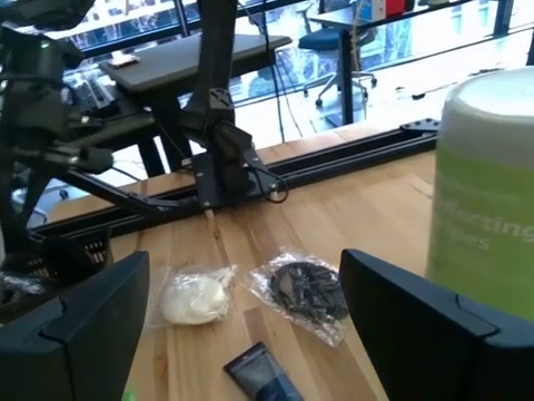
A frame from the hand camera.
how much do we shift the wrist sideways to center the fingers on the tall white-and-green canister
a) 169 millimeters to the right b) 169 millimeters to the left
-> a
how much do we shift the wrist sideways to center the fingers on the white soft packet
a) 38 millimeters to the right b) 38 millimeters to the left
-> b
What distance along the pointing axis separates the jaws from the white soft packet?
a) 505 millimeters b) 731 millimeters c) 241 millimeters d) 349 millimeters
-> c
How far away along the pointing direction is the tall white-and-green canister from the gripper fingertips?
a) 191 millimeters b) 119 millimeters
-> b
